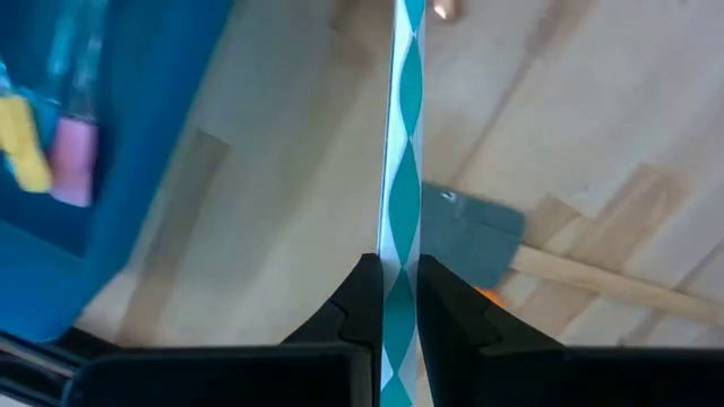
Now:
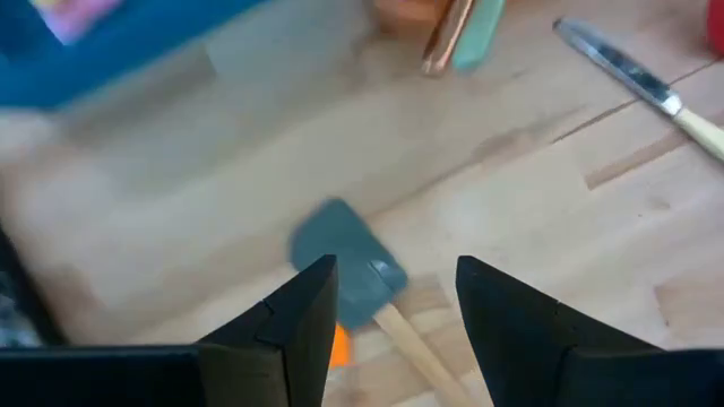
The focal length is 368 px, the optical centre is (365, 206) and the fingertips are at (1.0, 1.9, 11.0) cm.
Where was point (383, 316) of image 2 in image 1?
[518, 260]
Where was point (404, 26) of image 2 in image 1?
out of view
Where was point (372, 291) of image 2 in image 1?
[496, 246]
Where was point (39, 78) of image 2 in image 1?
[98, 259]
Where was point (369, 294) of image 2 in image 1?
[494, 250]
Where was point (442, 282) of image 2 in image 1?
[560, 197]
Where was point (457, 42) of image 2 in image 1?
out of view
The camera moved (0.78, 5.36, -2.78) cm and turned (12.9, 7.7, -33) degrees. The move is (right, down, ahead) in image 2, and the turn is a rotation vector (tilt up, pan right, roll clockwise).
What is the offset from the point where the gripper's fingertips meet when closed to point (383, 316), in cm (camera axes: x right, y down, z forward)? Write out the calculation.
Same point in image 1: (518, 260)
Lens distortion: small
Without the rotation = (518, 260) rotated by (-12.9, -7.7, 33) degrees = (396, 407)
Disparity in y = 407 − 316 = 91 px
Pixels from centre = 407 − 206 = 201 px
Depth = (focal length × move down − pixels from centre × move ahead) / disparity = (368 × 5.36 − 201 × (-2.78)) / 91 = (1972.48 − (-558.78)) / 91 = 2531.26 / 91 = 27.8 cm
Right of the camera = (x − centre x) × depth / focal length = (383 − 365) × 27.8 / 368 = 1.4 cm
Down from the camera = (y − centre y) × depth / focal length = (316 − 206) × 27.8 / 368 = 8.3 cm
From the fingertips = (right, down, depth) − fingertips = (1.4, 8.3, 27.8) − (1.0, 1.9, 11.0) = (0.4, 6.4, 16.8) cm
Would the fingertips close on that exact spot? no
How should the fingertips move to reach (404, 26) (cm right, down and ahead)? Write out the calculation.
Same point in image 1: out of view, so can't triangulate
Depth ≈ 24.1 cm
Right of the camera = (x − centre x) × depth / focal length = (404 − 365) × 24.1 / 368 = 2.6 cm
Down from the camera = (y − centre y) × depth / focal length = (26 − 206) × 24.1 / 368 = -11.8 cm
From the fingertips = (right, down, depth) − fingertips = (2.6, -11.8, 24.1) − (1.0, 1.9, 11.0) = (1.6, -13.7, 13.1) cm
Would the fingertips close on that exact spot? no
